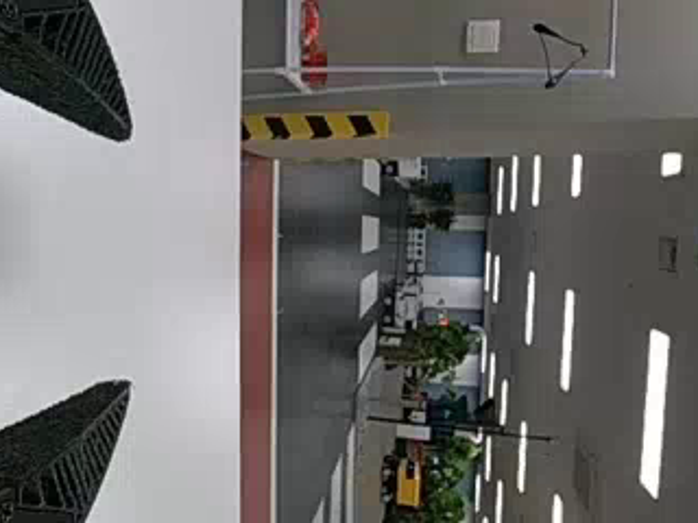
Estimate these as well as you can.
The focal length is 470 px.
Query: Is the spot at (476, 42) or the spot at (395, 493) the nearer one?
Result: spot at (476, 42)
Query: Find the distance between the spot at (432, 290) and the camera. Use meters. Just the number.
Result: 12.32
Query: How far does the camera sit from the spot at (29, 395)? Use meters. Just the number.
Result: 0.24
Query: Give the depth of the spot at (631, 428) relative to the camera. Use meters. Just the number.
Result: 4.22
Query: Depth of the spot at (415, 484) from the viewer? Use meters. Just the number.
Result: 9.24
